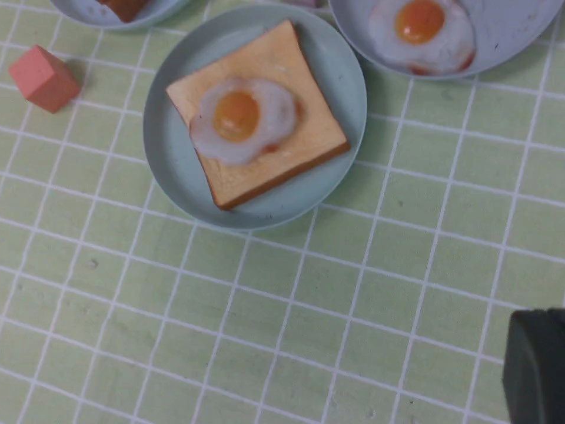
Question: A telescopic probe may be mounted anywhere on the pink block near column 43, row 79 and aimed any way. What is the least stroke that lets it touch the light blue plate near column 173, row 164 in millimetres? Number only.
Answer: 81

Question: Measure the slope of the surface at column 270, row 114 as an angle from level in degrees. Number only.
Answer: 3

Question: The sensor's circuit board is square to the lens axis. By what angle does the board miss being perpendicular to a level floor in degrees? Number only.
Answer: 69

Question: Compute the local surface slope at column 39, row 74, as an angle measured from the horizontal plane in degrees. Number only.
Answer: 3

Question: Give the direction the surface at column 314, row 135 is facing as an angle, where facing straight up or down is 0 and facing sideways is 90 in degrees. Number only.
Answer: 1

